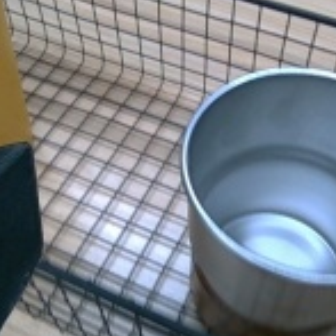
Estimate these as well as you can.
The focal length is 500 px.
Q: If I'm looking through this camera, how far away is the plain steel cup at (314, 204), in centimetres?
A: approx. 21.0 centimetres
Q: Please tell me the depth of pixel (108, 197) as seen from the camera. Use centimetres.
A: approx. 24.1 centimetres
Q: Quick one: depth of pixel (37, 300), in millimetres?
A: approx. 214 millimetres
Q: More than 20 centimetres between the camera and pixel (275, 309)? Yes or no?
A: no
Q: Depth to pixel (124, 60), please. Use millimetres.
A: approx. 301 millimetres
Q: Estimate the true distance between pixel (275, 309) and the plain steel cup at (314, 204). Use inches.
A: approx. 3.1 inches
